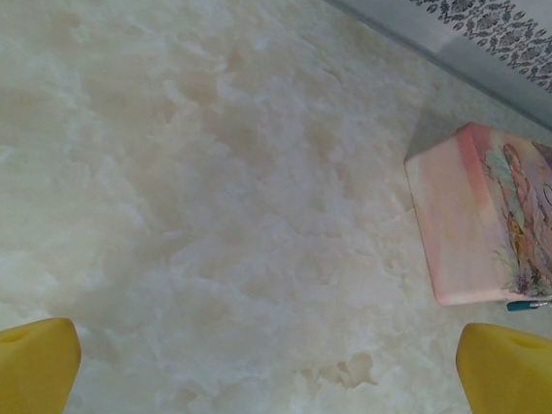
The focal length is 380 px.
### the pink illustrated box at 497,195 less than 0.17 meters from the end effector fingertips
no

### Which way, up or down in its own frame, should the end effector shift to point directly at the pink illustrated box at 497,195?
down

